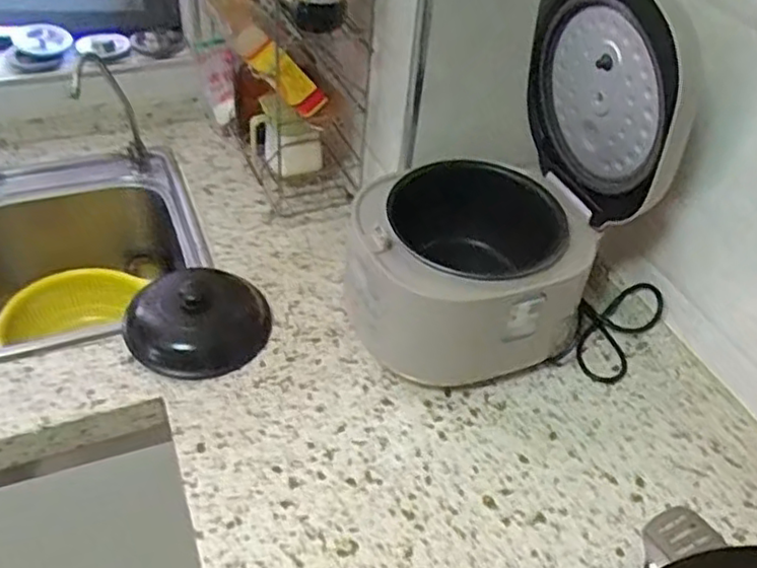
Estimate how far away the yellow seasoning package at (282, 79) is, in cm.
87.5
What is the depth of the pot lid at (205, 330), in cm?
83.4
